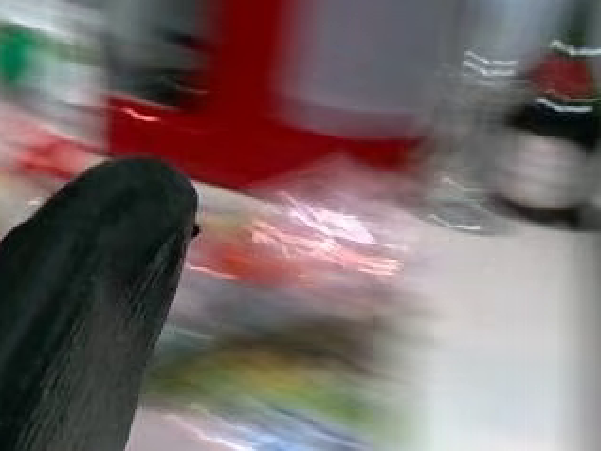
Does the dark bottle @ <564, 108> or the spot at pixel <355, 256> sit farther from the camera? The dark bottle @ <564, 108>
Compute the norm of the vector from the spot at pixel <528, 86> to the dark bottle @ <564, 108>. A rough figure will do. 30 mm
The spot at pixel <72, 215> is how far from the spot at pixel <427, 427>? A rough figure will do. 235 mm
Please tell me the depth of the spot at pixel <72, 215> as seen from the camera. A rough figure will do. 80 mm
